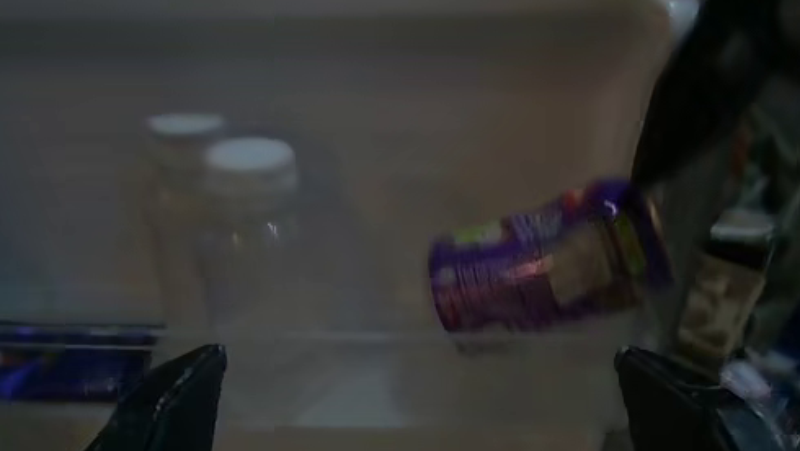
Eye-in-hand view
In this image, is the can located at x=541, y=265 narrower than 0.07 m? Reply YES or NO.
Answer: YES
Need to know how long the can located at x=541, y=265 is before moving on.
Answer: roughly 0.093 m
